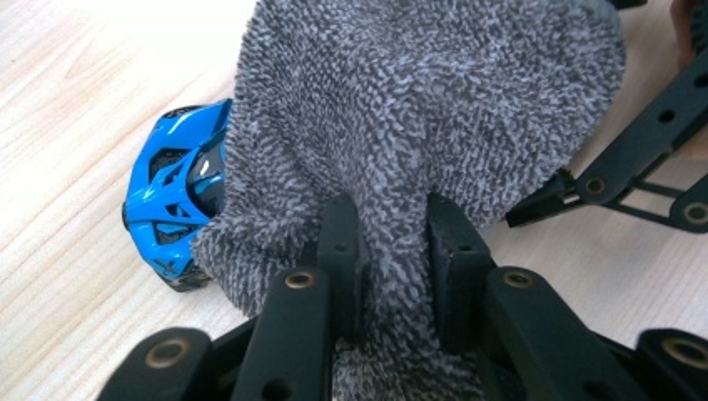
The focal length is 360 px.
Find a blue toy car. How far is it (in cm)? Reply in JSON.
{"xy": [171, 201], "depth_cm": 13.5}
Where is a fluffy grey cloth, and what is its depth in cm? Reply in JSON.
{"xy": [418, 107], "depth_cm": 8.6}
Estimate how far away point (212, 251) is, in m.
0.096
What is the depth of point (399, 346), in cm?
7.5
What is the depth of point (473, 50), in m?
0.095
